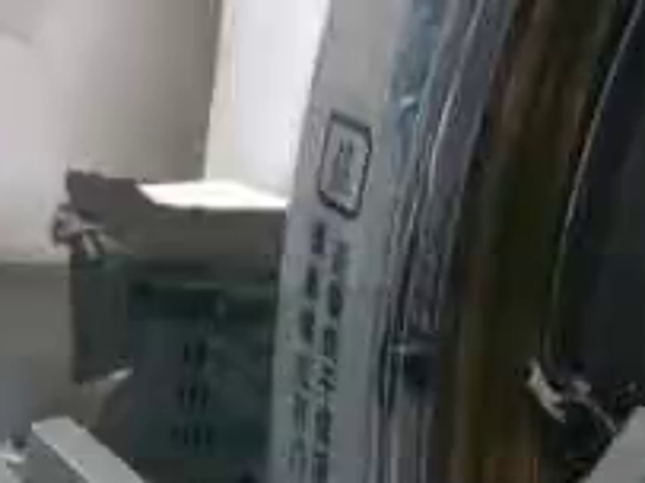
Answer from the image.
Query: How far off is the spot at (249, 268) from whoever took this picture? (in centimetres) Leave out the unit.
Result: 150
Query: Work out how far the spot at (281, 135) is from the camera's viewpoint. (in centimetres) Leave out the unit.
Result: 191
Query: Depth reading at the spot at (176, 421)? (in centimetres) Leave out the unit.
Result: 153
